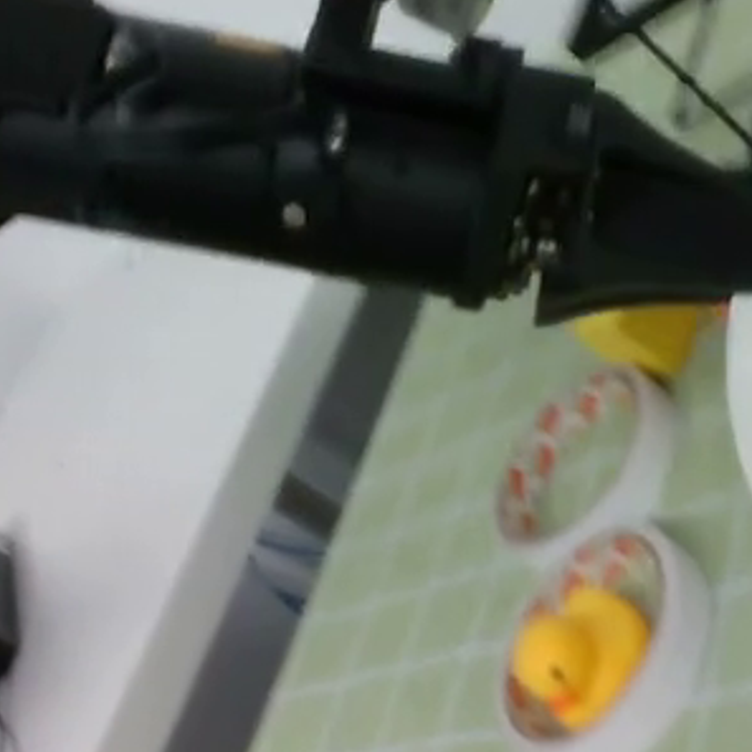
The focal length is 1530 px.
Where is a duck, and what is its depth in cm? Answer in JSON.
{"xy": [581, 654], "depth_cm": 51.4}
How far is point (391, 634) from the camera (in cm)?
64.5
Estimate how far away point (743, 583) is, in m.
0.50
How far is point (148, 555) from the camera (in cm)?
89.4
